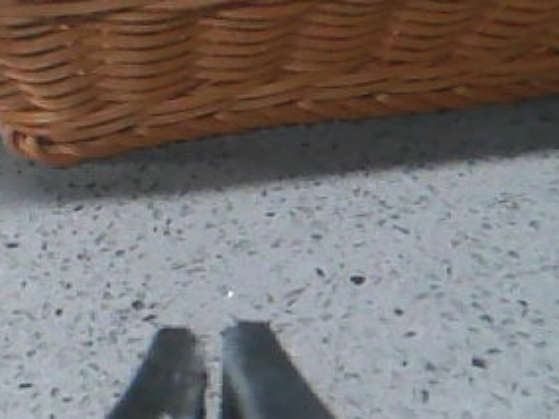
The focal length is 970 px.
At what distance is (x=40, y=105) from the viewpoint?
0.212m

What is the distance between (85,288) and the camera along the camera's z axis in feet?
0.642

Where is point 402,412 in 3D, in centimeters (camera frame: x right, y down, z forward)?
(2.1, 3.5, 17.4)

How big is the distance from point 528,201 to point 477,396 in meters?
0.061

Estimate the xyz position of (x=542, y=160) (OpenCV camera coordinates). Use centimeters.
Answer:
(6.2, -1.2, 23.5)

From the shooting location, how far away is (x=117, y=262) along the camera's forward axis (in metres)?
0.202

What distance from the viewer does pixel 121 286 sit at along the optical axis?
7.74 inches

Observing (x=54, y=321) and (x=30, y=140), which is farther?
(x=30, y=140)

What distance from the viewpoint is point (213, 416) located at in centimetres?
15.5

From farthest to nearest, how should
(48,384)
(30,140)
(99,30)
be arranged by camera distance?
(30,140) → (99,30) → (48,384)

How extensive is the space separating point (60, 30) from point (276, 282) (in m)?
0.068

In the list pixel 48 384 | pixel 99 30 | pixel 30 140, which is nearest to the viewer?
pixel 48 384

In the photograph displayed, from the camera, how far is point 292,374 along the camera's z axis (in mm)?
99

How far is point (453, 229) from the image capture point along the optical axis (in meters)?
0.214

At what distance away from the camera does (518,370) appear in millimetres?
182

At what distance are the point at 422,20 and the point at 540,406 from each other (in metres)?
0.084

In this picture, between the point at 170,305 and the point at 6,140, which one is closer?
the point at 170,305

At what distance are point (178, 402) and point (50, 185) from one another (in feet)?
0.459

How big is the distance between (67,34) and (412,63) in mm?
80

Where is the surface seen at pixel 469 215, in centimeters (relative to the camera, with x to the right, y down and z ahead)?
(4.2, 0.1, 21.8)

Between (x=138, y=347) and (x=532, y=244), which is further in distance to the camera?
(x=532, y=244)

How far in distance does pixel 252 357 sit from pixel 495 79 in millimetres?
155

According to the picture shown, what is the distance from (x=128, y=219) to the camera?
0.701 ft
